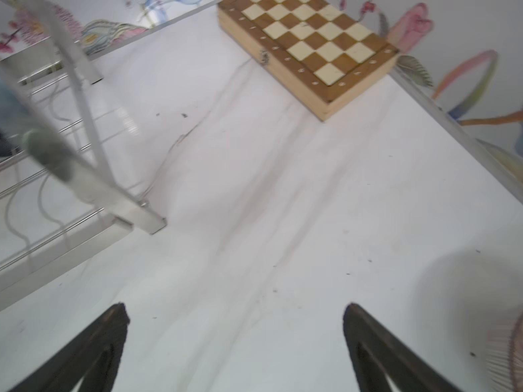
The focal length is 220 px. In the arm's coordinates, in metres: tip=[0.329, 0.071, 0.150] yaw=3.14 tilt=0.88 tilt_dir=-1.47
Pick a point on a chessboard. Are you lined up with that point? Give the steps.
Chessboard: pixel (319, 52)
Where the gripper would land if lowered vertically: (247, 301)
Error right in the image ≈ 0.105 m
Error up in the image ≈ 0.274 m
Image right, in the arm's axes = (cos(yaw), sin(yaw)) = (cos(3.14), sin(3.14)) = (-1.000, 0.002)
Image up, in the arm's axes = (-sin(yaw), cos(yaw)) = (-0.002, -1.000)
Move = error right × image right + error up × image up = 0.105 × (-1.000, 0.002) + 0.274 × (-0.002, -1.000) = (-0.106, -0.274) m
New position = tip + move = (0.329, 0.071) + (-0.106, -0.274) = (0.223, -0.203) m
Length of the move = √((-0.106)² + (-0.274)²) = 0.294 m
Lined up (within 0.02 m)? 0.294 ≥ 0.02, so no
